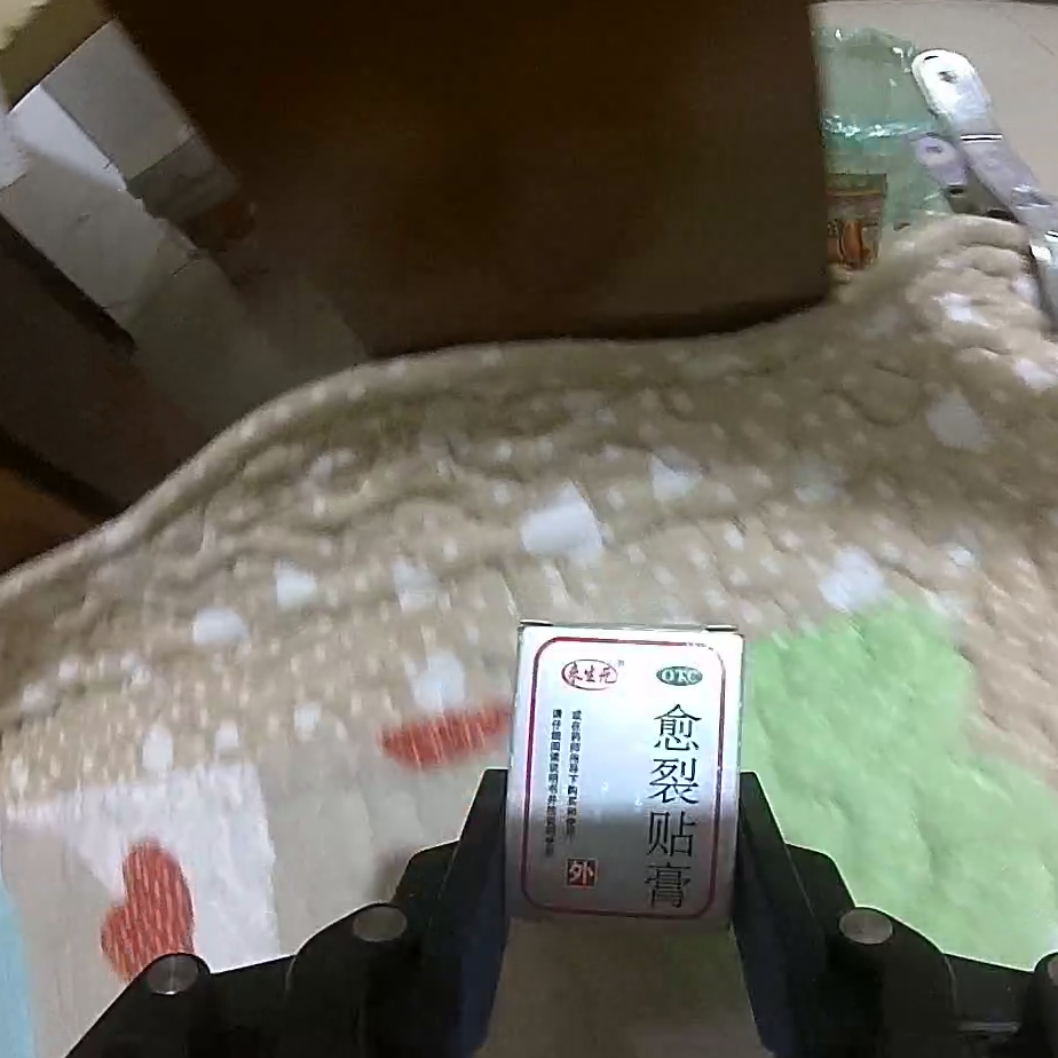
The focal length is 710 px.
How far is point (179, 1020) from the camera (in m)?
0.052
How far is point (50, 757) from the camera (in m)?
0.183
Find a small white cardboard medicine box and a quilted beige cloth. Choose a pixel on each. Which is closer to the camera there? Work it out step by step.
Small white cardboard medicine box: at (628, 775), depth ≈ 9.8 cm
Quilted beige cloth: at (857, 529), depth ≈ 14.7 cm
Compare the depths: 9.8 < 14.7
Closer to the camera: small white cardboard medicine box
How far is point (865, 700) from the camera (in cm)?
13.5
